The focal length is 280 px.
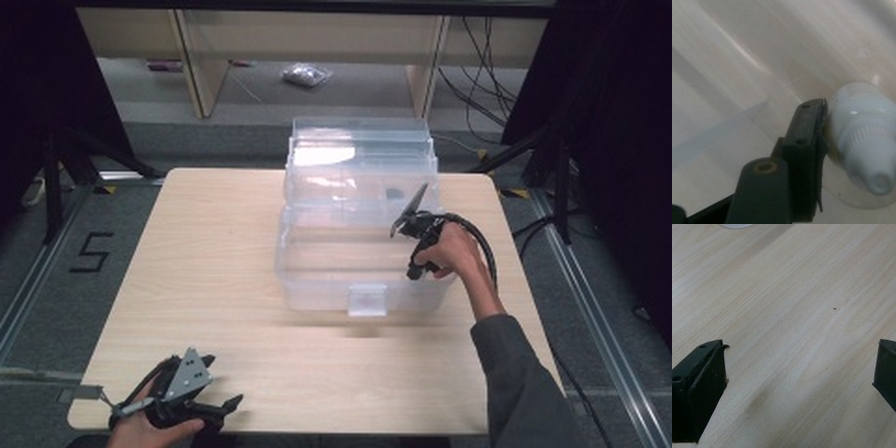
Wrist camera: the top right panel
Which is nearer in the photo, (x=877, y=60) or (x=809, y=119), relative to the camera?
(x=809, y=119)

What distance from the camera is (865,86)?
0.14 meters

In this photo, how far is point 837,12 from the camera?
139 millimetres

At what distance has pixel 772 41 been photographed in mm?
151

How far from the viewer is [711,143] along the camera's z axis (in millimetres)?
176

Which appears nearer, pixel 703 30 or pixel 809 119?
pixel 809 119

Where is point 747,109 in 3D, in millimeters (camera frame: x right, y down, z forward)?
(-20, -2, 165)

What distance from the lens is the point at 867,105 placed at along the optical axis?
0.281 feet

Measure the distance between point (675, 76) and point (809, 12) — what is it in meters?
0.08

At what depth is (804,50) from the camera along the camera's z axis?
14.8cm

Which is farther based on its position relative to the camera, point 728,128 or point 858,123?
point 728,128

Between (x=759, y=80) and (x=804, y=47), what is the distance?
3.1 cm

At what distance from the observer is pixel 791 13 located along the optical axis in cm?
14.5

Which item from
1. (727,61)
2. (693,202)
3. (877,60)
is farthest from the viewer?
(693,202)

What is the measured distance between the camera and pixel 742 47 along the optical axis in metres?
0.16

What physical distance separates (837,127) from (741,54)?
3.47 inches

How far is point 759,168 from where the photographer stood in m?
0.07

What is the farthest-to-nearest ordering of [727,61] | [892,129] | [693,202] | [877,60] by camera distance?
[693,202] > [727,61] > [877,60] > [892,129]

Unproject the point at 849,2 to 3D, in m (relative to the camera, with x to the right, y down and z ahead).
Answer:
(0.033, -0.056, 0.136)

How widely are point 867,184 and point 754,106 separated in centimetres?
10.2

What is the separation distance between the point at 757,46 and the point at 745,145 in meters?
0.06

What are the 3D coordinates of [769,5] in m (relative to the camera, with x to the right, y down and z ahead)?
(-0.007, -0.055, 0.147)

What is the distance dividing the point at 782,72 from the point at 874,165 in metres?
0.10
